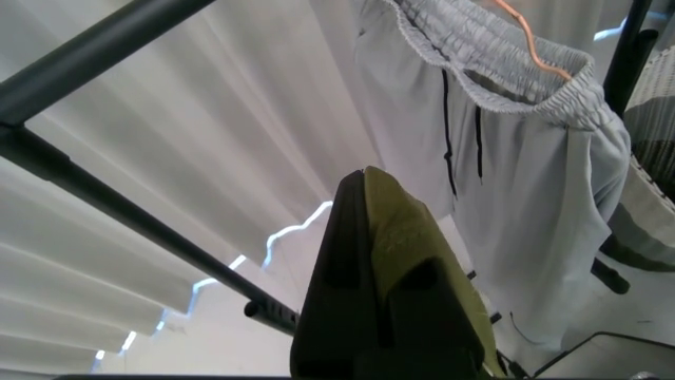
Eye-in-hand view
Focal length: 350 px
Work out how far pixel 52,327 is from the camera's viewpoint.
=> 122.7 cm.
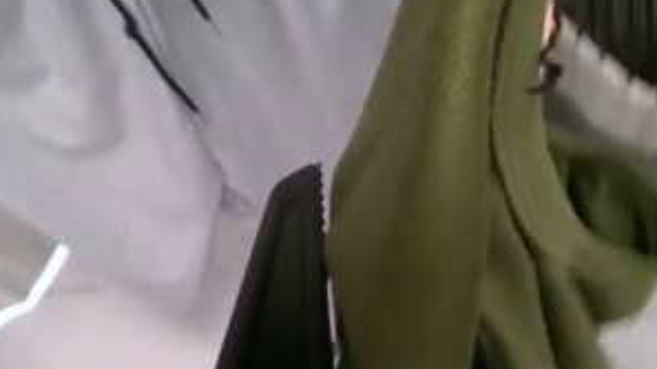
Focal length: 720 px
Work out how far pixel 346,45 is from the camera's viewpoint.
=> 44.7 cm.
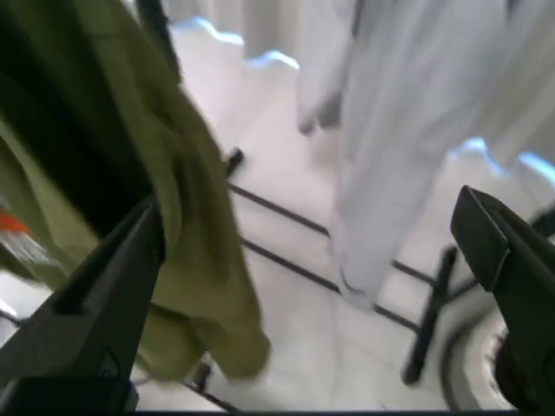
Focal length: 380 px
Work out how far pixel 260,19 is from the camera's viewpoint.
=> 136.7 cm.
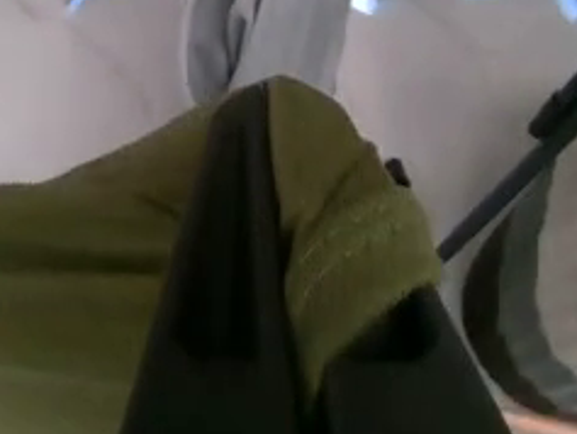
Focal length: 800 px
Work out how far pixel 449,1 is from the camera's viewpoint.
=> 161.1 cm.
